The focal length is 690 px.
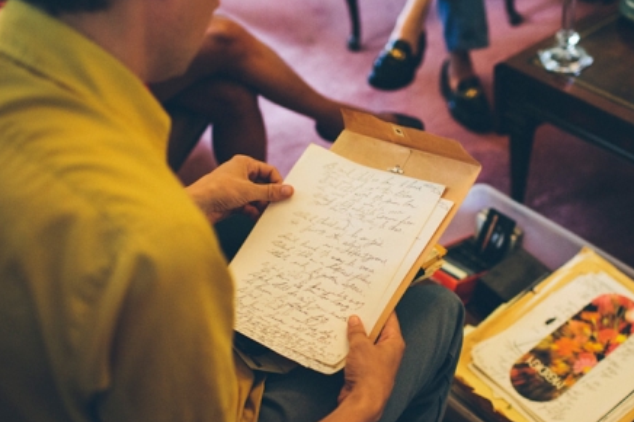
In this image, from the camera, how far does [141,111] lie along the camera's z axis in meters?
0.57

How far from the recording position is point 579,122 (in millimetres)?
1290

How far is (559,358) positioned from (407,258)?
41 cm

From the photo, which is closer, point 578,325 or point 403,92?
point 578,325

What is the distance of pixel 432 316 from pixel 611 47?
82cm

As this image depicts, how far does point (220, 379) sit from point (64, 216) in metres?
0.17

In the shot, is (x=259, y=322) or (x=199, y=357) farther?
(x=259, y=322)

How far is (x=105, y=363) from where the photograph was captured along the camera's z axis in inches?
18.4

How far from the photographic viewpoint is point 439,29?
2.30 m

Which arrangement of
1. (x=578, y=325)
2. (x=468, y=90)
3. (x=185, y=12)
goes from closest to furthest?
1. (x=185, y=12)
2. (x=578, y=325)
3. (x=468, y=90)

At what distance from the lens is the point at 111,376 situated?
48cm

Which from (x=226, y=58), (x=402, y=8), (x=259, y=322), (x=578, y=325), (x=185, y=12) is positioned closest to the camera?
(x=185, y=12)

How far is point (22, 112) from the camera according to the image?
19.4 inches

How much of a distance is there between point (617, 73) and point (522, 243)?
1.22 ft

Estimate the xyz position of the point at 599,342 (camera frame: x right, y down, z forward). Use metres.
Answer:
(0.45, 0.21, 1.08)

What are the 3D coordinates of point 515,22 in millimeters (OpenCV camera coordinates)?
(652, -617, 2239)

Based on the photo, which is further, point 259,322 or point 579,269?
point 579,269

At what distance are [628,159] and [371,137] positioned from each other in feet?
1.85

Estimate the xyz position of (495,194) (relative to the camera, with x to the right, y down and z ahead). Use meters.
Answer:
(0.36, -0.03, 1.36)

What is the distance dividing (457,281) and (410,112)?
33.3 inches

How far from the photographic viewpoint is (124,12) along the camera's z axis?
22.0 inches

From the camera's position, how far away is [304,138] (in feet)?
6.35

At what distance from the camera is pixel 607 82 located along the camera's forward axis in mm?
1274
